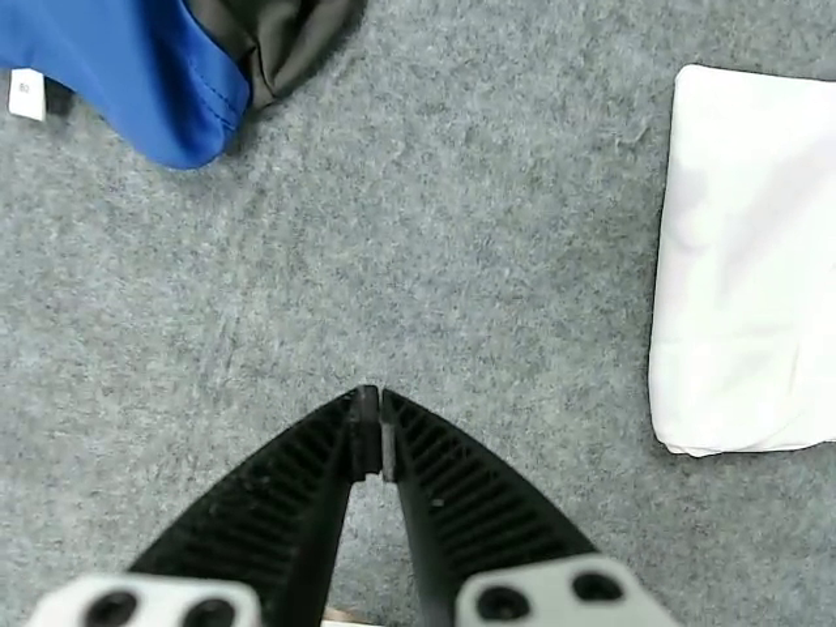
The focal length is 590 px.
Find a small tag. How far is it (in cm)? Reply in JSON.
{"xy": [28, 94], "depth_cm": 21.7}
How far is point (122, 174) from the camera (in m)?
0.230
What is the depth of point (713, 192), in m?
0.236
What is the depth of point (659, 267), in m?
0.241
